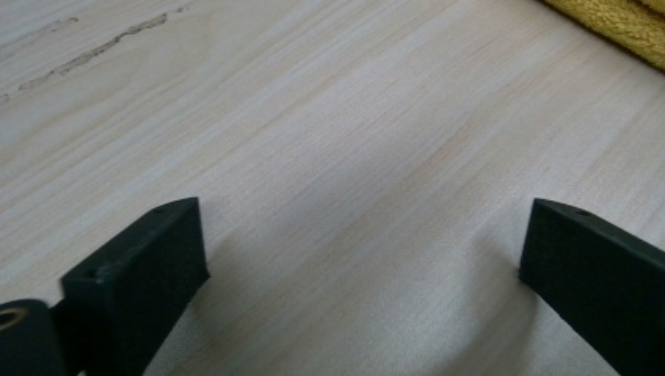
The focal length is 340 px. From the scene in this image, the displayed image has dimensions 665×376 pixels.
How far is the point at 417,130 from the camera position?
0.391 ft

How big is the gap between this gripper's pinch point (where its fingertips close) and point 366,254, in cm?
1.8

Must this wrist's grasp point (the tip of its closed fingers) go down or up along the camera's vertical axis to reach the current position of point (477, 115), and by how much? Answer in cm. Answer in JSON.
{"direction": "up", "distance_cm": 3.4}

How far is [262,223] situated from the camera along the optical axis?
105mm

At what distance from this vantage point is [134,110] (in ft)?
0.41

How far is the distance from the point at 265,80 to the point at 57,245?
0.284 ft

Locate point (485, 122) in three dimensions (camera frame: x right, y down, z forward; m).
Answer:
(0.054, -0.023, 0.121)

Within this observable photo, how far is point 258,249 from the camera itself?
102 millimetres

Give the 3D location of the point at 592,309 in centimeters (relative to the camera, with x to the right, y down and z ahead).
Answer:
(5.2, 2.4, 6.7)

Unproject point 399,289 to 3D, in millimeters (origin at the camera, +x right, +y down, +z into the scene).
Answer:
(19, 29, 97)

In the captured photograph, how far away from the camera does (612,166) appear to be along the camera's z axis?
11.3 cm

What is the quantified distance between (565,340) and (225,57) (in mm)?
147

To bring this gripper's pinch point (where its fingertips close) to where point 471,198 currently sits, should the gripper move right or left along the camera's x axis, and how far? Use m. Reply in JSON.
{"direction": "right", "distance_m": 0.035}

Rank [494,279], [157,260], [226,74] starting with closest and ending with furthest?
[157,260] < [494,279] < [226,74]

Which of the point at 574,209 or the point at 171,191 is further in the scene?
the point at 171,191

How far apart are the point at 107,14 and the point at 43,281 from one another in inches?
4.44

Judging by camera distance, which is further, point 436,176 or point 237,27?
point 237,27

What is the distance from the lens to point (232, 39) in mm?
138

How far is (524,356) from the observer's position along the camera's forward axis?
0.293ft

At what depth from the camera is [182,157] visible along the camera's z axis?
115 mm

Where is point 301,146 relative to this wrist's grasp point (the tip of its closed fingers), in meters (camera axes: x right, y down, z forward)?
(-0.020, -0.022, 0.003)

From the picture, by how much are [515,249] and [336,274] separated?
54 millimetres

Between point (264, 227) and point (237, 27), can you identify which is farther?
point (237, 27)

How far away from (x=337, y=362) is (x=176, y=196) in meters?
0.07

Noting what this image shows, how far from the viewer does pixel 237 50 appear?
0.445 ft

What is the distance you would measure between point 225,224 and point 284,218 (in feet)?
0.06

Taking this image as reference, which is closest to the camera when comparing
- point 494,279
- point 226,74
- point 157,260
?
point 157,260
